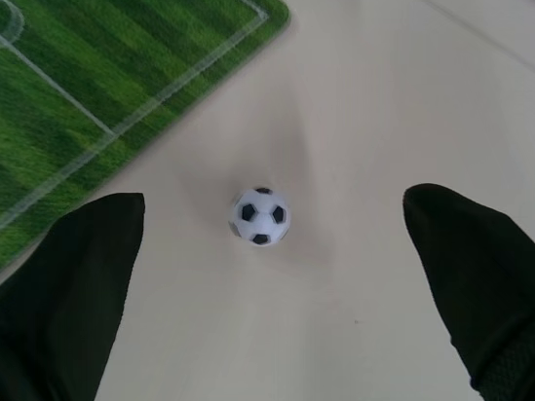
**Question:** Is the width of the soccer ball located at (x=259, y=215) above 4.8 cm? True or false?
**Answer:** False.

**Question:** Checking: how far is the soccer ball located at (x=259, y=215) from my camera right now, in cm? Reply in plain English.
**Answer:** Looking through the camera, the soccer ball located at (x=259, y=215) is about 13.5 cm away.

